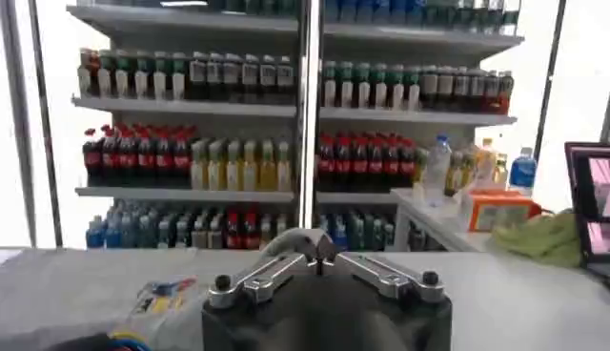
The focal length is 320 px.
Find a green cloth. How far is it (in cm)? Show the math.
Location: (543, 239)
Edge pixels: (533, 217), (539, 262)
Size in the image = √((539 - 533)² + (262 - 217)²) = 45 px
Physical size ≈ 9.4 cm
Depth = focal length · physical size / size in the image = 320 · 9.4 / 45 = 66.8 cm
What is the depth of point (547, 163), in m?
2.054
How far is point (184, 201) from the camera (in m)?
1.545
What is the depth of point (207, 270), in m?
0.525
